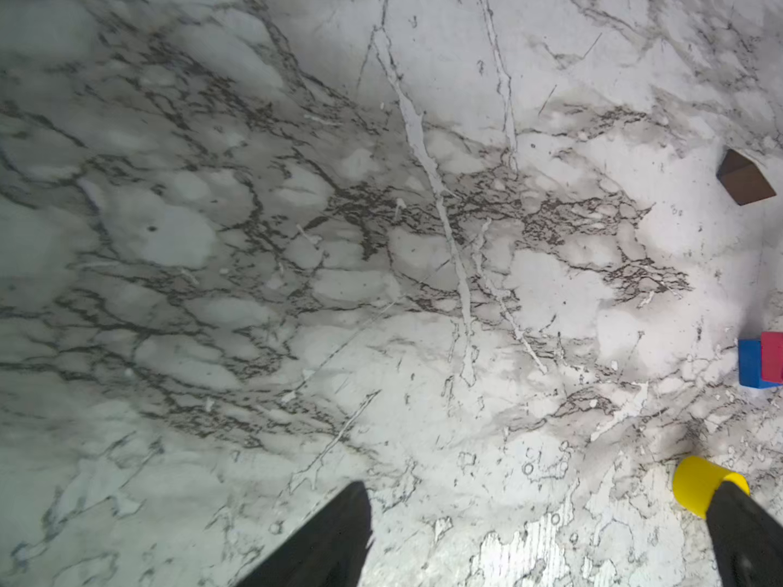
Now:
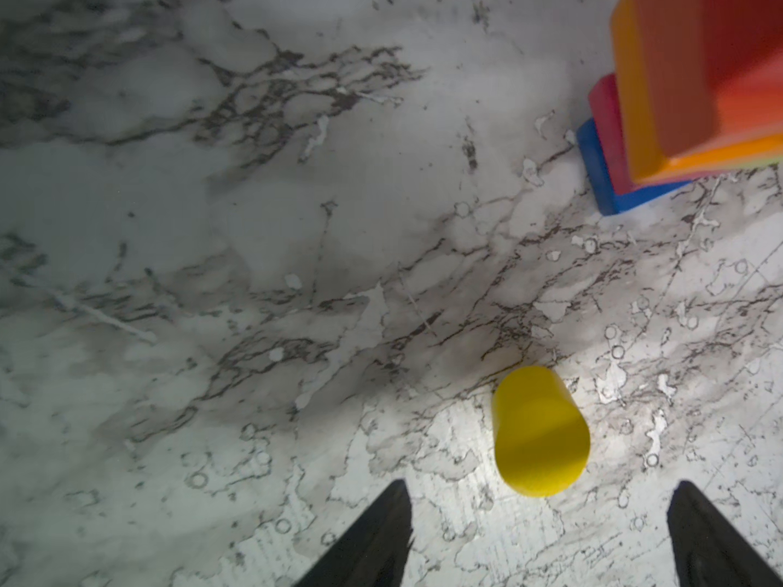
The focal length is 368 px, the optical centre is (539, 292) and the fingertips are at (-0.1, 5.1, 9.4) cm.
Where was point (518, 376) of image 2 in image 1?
[690, 459]
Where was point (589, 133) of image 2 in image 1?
[750, 345]
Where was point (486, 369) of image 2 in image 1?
[676, 450]
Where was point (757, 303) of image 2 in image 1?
out of view
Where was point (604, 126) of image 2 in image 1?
[768, 349]
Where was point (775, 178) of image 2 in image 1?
out of view
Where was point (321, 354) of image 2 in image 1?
[612, 411]
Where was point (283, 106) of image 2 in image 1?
[640, 280]
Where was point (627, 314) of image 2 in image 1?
[738, 442]
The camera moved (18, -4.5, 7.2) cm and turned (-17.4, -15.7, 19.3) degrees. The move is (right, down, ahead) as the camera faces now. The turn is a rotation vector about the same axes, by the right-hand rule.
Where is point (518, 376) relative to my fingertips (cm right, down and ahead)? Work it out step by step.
Same point in image 1: (690, 459)
Lens distortion: small
Without the rotation = (690, 459) rotated by (17.4, 15.7, -19.3) degrees = (844, 275)
Parallax in x = 844 - 518 = 326 px
Pixels from centre = 844 - 539 = 305 px
Depth = (focal length * move right - pixels from centre * move ahead) / parallax = (368 * 18 - 305 * 7.2) / 326 = (6624 - 2196) / 326 = 4428 / 326 = 13.6 cm
Right of the camera ~ -0.8 cm
Down from the camera ~ 2.9 cm
Offset = (right, down, depth) - fingertips = (-0.8, 2.9, 13.6) - (-0.1, 5.1, 9.4) = (-0.7, -2.2, 4.2) cm
Between the fingers? no
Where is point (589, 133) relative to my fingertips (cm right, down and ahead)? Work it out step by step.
Same point in image 1: (750, 345)
Lens distortion: small
Without the rotation = (750, 345) rotated by (17.4, 15.7, -19.3) degrees = (911, 118)
Parallax in x = 911 - 589 = 322 px
Pixels from centre = 911 - 539 = 372 px
Depth = (focal length * move right - pixels from centre * move ahead) / parallax = (368 * 18 - 372 * 7.2) / 322 = (6624 - 2678.4) / 322 = 3945.6 / 322 = 12.3 cm
Right of the camera ~ 1.7 cm
Down from the camera ~ -4.9 cm
Offset = (right, down, depth) - fingertips = (1.7, -4.9, 12.3) - (-0.1, 5.1, 9.4) = (1.8, -10.0, 2.9) cm
Between the fingers? no
